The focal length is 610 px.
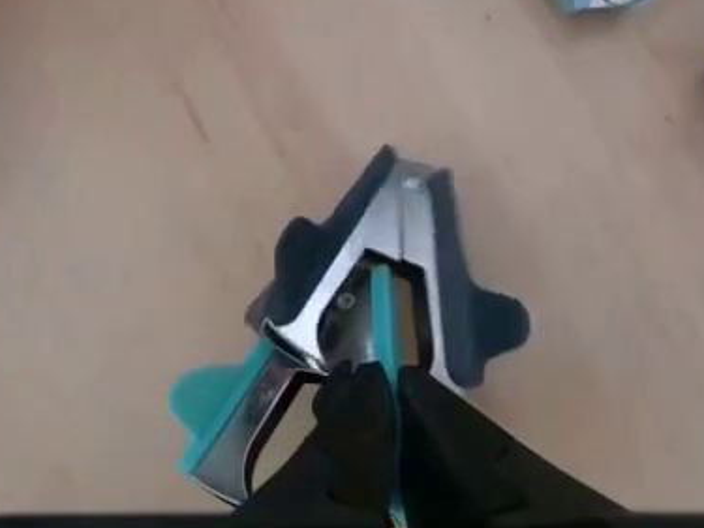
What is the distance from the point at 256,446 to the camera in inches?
4.67

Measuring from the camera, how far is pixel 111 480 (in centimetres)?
15.2

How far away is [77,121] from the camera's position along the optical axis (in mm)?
159

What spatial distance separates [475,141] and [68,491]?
0.137 meters

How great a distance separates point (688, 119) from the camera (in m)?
0.150

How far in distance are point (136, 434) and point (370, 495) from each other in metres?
0.110

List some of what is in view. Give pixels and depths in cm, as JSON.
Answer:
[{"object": "small teal-and-dark claw-style staple remover", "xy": [363, 331], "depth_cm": 12.0}]

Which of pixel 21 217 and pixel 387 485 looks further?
pixel 21 217

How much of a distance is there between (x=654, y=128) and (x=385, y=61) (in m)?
0.068

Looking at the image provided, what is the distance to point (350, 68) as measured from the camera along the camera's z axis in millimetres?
156

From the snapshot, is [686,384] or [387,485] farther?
[686,384]

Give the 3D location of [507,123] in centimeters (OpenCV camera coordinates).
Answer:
(3.8, -3.5, 15.2)

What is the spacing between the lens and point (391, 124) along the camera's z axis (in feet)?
0.505

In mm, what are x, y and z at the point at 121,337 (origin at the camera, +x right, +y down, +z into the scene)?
(-60, 19, 155)

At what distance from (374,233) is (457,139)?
4.3 cm

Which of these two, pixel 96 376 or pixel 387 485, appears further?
pixel 96 376

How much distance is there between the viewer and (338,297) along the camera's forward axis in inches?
4.87

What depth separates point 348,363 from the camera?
11.8 centimetres
